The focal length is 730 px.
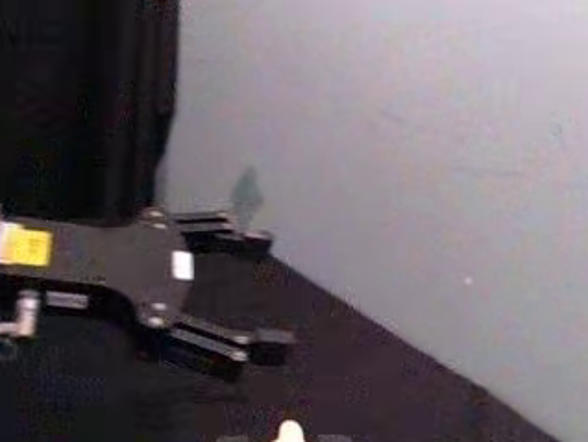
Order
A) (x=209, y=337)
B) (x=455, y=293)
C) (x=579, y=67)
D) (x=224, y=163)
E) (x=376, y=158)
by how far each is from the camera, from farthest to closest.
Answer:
1. (x=224, y=163)
2. (x=376, y=158)
3. (x=455, y=293)
4. (x=579, y=67)
5. (x=209, y=337)

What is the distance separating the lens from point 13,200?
966 millimetres

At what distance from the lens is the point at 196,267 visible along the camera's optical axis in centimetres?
74.0

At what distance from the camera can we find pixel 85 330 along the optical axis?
0.566 metres

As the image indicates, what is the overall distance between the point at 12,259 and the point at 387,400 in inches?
11.92

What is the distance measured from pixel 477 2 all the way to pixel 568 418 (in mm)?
312

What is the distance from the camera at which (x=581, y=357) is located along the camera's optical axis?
510 mm

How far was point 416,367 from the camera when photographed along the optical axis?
1.943 ft

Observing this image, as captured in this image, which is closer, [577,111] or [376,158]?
[577,111]

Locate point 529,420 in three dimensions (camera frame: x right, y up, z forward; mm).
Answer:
(173, -148, 546)

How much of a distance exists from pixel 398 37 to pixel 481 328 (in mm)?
253

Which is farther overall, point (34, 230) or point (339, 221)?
point (339, 221)

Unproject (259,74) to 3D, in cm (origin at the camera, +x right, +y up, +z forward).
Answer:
(-3.9, 16.2, 80.8)

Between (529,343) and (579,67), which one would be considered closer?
(579,67)

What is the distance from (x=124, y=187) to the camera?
3.234 feet

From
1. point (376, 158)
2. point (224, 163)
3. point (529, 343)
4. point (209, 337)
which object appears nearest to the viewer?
point (209, 337)

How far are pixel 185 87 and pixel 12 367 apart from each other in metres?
0.533

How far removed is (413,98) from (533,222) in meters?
0.154

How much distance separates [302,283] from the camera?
73.1 cm

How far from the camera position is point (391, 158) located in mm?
650

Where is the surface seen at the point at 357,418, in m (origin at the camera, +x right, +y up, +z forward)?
(0.043, -0.136, 0.502)

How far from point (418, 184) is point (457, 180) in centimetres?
4.4

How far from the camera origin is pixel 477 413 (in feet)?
1.748
